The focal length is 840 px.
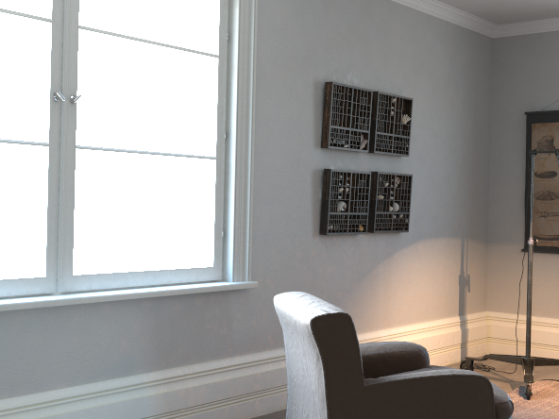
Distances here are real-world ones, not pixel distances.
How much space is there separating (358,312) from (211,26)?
85.4 inches

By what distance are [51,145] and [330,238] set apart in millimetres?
2217

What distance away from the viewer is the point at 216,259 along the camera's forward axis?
4.60m

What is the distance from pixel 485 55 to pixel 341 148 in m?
2.37

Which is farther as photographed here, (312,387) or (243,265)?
(243,265)

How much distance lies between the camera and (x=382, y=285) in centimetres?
592

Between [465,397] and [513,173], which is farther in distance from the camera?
[513,173]

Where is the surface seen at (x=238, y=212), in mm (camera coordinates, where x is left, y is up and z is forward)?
(229, -18, 4654)

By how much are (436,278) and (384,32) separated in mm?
1935

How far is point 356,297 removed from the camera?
5.66 m

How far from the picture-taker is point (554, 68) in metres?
6.91

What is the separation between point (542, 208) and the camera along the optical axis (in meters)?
6.92

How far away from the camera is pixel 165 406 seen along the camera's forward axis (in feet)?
13.8

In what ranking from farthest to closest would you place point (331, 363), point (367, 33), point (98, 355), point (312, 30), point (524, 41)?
1. point (524, 41)
2. point (367, 33)
3. point (312, 30)
4. point (98, 355)
5. point (331, 363)

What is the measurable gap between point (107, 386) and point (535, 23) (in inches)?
188

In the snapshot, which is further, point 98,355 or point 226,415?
point 226,415

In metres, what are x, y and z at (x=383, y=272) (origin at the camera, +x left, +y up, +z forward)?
(-0.72, -0.44, 5.92)

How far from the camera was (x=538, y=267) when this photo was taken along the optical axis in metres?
6.98

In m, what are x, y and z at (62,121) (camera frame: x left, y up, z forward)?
(0.98, 0.40, 3.73)

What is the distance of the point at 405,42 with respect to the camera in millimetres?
6090

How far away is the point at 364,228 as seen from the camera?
5.63 metres

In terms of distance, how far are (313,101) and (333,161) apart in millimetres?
436

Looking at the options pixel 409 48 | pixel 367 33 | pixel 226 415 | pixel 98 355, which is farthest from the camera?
pixel 409 48
